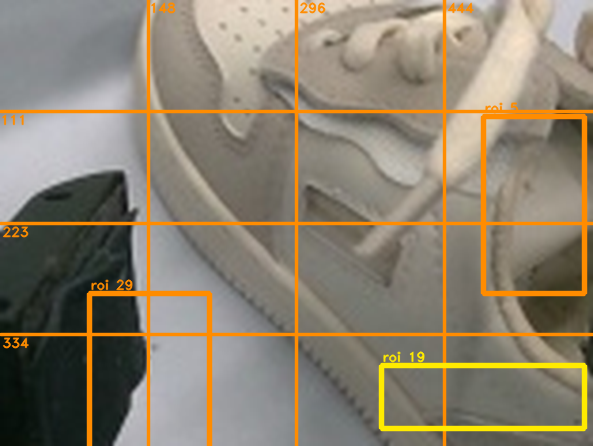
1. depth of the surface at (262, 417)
16.4 centimetres
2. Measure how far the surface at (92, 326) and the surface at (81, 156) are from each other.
11.1 centimetres
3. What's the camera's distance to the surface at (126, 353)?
9.7 centimetres
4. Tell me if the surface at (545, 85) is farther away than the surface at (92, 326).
yes
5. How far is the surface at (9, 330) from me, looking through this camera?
7.2 centimetres
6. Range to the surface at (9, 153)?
18.8 centimetres
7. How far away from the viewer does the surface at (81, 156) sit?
19.2 centimetres
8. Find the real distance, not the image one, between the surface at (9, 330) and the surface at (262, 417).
9.9 centimetres
